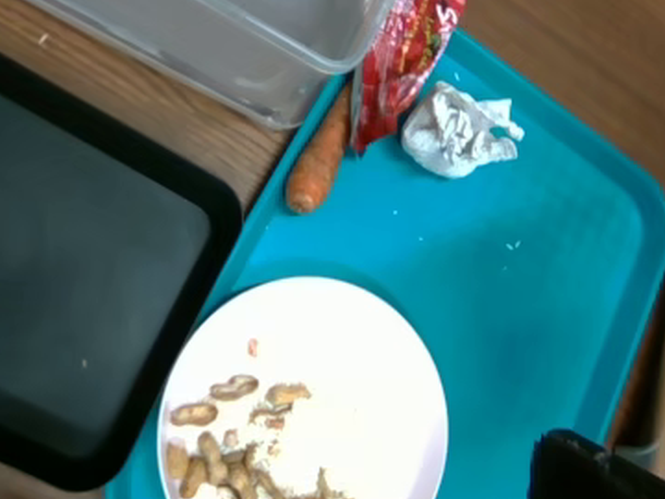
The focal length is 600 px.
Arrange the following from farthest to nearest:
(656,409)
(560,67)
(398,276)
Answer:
1. (560,67)
2. (656,409)
3. (398,276)

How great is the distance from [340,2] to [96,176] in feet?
0.681

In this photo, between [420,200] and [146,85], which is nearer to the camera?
[146,85]

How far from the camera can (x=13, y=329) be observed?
0.319m

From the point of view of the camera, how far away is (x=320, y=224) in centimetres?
40.4

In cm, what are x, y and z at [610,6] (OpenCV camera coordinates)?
(23.5, -20.8, 54.5)

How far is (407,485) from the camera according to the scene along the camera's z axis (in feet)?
1.292

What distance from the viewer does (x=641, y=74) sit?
549 mm

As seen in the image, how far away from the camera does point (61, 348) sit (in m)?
0.328

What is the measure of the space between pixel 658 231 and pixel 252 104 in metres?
0.342

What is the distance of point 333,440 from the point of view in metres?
0.381

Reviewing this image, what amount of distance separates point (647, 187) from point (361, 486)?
12.91 inches

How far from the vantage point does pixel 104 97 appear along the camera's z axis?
358mm

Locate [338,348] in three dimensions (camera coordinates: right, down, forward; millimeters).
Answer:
(3, 63, 390)

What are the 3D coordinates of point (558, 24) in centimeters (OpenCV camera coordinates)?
(18.3, -18.5, 51.8)

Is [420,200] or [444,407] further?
[420,200]

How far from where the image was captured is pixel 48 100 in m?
0.332

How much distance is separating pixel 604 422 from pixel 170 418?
0.312 metres

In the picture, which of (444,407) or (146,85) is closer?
(146,85)

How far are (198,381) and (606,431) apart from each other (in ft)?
1.043

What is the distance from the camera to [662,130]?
54.9cm

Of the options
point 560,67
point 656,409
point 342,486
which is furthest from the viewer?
point 560,67

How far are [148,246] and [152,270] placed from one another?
0.015 meters
